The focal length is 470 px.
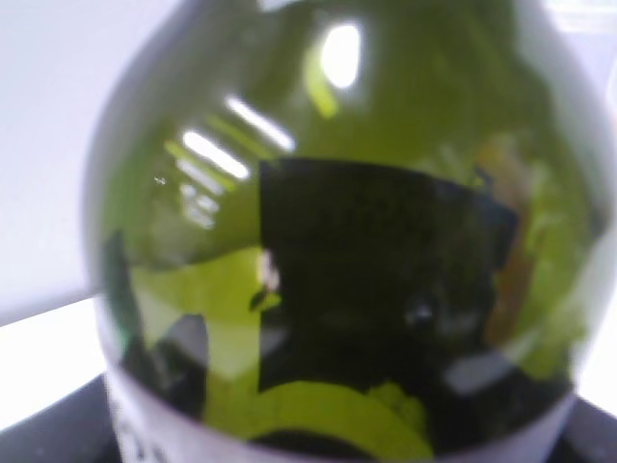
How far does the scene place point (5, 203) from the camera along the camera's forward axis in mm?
265

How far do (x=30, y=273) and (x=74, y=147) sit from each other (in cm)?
8.2

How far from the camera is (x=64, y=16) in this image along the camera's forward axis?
0.795ft

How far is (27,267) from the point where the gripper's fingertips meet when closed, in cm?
23.8

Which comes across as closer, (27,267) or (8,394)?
(8,394)

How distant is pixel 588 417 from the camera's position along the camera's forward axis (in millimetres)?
73

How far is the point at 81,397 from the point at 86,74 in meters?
0.226

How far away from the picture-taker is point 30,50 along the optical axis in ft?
0.791

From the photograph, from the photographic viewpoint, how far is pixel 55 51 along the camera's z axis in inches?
9.70

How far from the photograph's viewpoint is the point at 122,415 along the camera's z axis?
0.242ft

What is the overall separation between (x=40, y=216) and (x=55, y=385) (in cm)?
9.8

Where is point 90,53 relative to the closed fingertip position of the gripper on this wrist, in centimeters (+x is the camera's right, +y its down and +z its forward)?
(-12.0, -12.0, 13.5)

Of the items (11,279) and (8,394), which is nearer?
(8,394)

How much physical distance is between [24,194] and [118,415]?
0.786 feet

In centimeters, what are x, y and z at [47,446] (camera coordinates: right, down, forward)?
(-3.5, 3.0, 6.3)

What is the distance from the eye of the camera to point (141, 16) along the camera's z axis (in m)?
0.266

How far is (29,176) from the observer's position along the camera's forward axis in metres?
0.266

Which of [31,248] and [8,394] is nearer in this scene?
[8,394]

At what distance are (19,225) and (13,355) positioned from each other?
72 millimetres

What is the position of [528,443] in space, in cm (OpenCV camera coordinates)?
(3.3, 3.4, 7.2)

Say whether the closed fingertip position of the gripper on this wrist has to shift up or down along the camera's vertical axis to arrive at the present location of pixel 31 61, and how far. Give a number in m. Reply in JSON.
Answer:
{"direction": "up", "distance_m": 0.112}

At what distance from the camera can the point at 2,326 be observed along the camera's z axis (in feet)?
0.900

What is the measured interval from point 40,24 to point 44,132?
0.183 ft

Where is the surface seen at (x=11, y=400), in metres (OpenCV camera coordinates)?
(-0.143, 0.087, 0.228)
